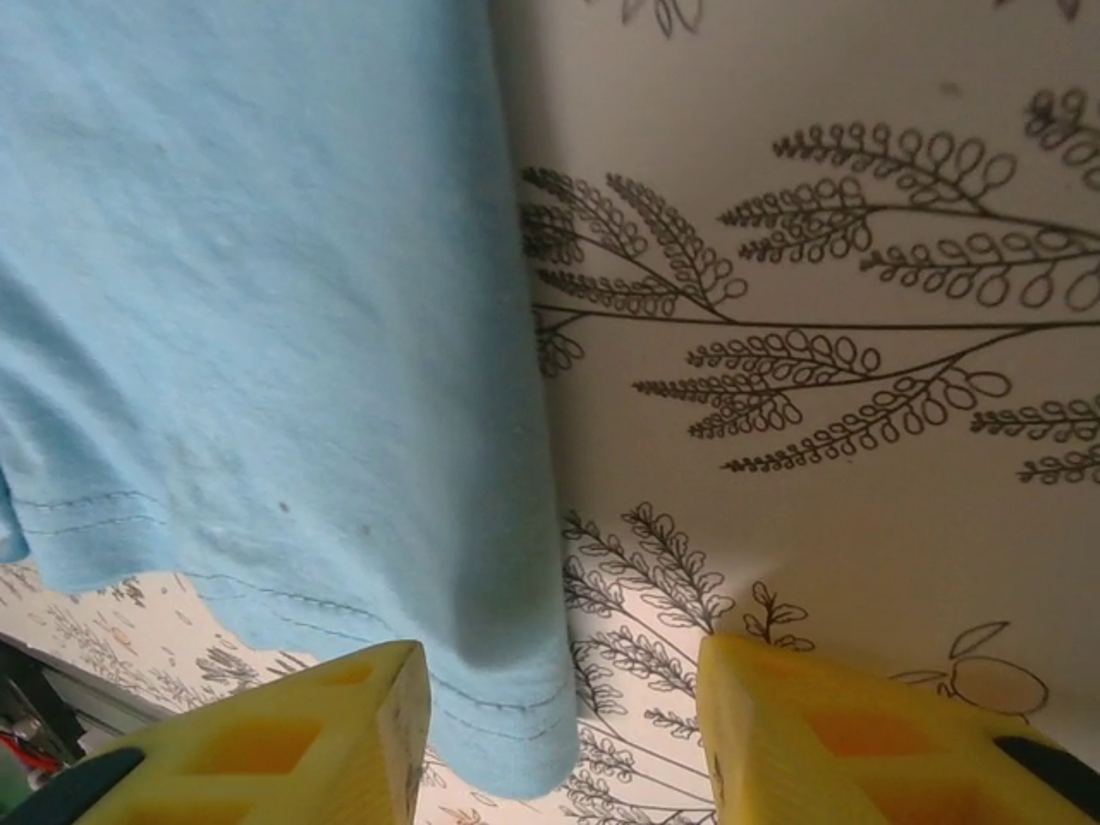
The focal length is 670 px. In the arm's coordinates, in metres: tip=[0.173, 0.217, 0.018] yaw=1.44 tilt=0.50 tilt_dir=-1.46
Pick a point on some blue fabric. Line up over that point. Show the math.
Blue fabric: pixel (268, 382)
Spot straight below the gripper: (594, 616)
Error right in the image: about -0.052 m
Error up in the image: about 0.030 m
Image right, in the arm's axes = (cos(yaw), sin(yaw)) = (cos(1.44), sin(1.44)) = (0.130, 0.991)
Image up, in the arm's axes = (-sin(yaw), cos(yaw)) = (-0.991, 0.130)
Move = error right * image right + error up * image up = -0.052 * (0.130, 0.991) + 0.030 * (-0.991, 0.130) = (-0.036, -0.048) m
New position = tip + move = (0.173, 0.217) + (-0.036, -0.048) = (0.137, 0.169) m
Distance to move = sqrt((-0.036)^2 + (-0.048)^2) = 0.060 m
Lined up before the move (within 0.02 m)? 0.060 >= 0.02, so no
